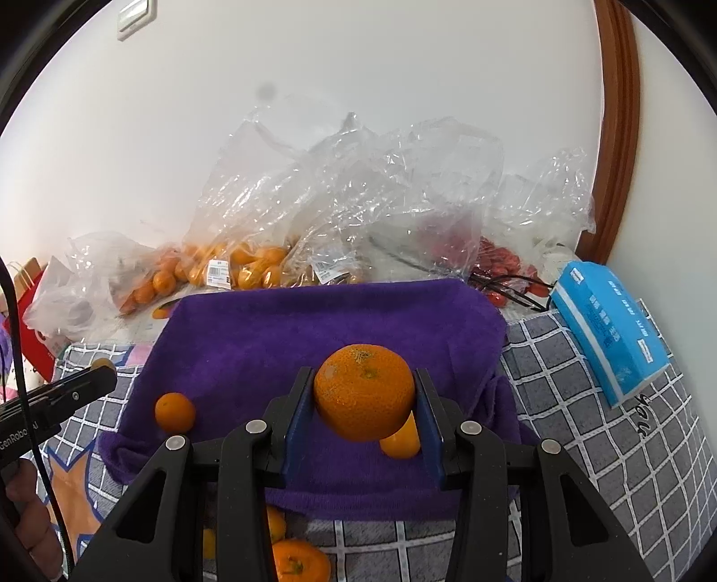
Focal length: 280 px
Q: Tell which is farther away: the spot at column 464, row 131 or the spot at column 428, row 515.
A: The spot at column 464, row 131 is the more distant one.
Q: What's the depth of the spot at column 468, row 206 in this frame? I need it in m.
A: Roughly 0.235 m from the viewpoint.
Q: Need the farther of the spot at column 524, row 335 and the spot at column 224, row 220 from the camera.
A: Farther: the spot at column 224, row 220
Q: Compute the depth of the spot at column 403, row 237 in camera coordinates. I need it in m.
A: It's roughly 0.278 m from the lens.
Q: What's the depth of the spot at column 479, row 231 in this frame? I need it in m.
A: 0.256 m, roughly.
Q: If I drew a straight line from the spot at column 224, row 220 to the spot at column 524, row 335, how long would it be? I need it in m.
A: Close to 0.388 m.
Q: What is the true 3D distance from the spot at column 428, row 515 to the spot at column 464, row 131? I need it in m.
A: That's roughly 0.267 m.
